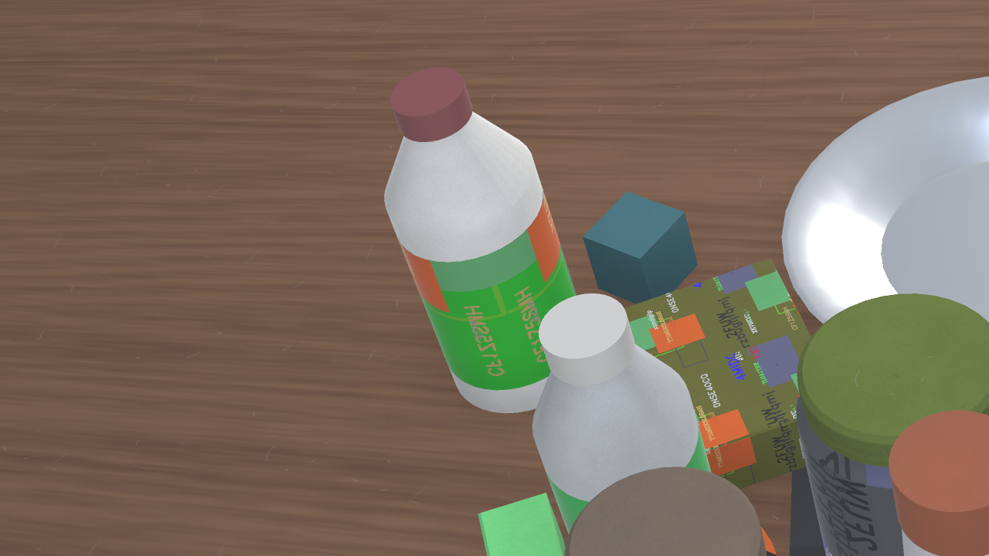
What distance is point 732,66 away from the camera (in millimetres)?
925

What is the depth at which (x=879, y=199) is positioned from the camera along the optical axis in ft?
2.67

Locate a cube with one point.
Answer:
(640, 249)

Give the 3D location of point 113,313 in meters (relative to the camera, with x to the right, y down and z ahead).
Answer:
(-0.189, 0.018, 0.909)

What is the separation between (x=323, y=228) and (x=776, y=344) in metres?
0.27

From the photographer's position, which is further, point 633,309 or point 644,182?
point 644,182

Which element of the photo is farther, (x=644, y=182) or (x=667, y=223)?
(x=644, y=182)

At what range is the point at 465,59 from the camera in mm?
989

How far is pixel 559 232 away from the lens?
0.87m

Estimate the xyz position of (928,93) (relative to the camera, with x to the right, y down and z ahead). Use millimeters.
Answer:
(198, -84, 837)

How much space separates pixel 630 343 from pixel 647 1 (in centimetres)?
41.5

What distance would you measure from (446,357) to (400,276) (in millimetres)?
93

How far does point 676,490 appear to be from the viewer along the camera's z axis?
0.56 metres

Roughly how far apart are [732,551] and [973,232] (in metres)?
0.30

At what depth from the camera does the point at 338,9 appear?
3.467 ft

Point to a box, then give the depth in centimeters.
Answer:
(734, 366), 73.3 centimeters

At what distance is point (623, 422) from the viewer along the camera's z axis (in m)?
0.61

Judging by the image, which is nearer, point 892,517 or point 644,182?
point 892,517

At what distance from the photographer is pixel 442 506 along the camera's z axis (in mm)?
762
